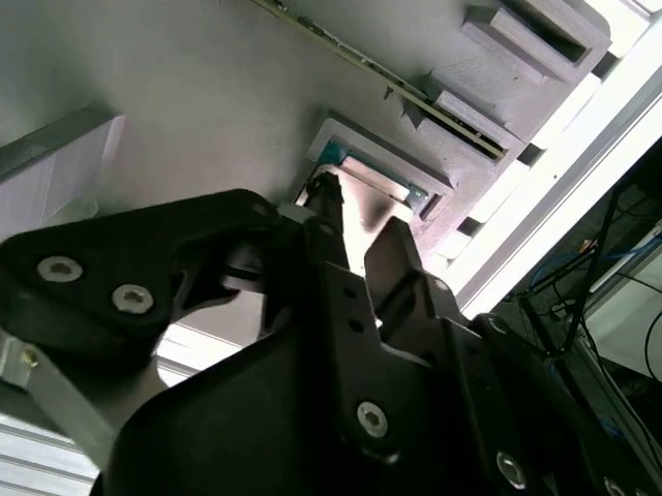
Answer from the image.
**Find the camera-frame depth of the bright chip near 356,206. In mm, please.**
160 millimeters

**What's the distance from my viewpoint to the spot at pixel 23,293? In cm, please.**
6 centimeters

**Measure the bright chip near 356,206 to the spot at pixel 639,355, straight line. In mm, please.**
1446 millimeters

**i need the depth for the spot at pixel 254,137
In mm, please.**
162 millimeters

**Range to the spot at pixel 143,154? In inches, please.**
7 inches

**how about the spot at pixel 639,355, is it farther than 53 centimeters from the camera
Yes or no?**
yes

